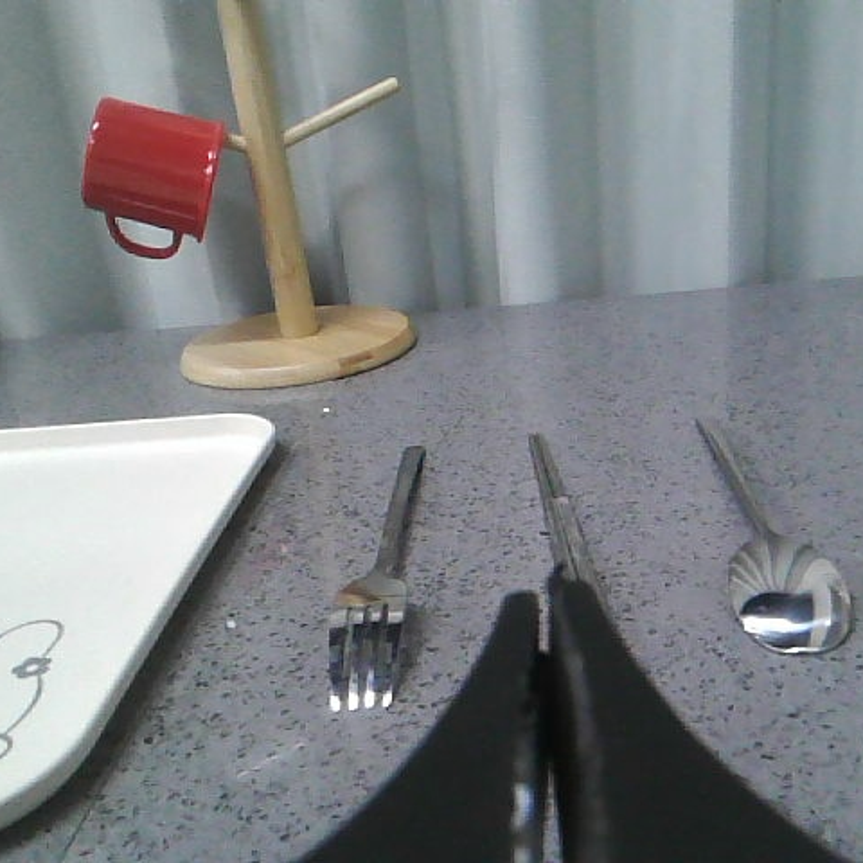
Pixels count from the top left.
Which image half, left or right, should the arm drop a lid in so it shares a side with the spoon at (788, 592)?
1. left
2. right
2.
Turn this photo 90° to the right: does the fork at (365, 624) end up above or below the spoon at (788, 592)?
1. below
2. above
2.
